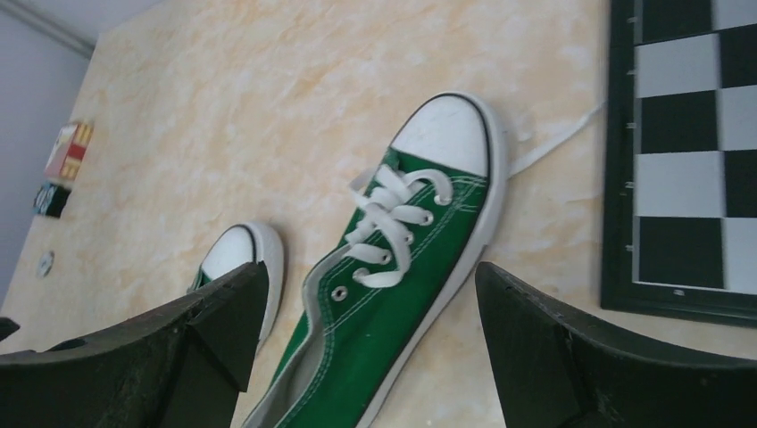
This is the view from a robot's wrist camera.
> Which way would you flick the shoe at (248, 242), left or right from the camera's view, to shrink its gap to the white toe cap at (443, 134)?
Right.
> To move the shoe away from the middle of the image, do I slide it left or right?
Left.
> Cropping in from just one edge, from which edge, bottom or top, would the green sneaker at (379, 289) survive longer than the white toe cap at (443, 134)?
Top.
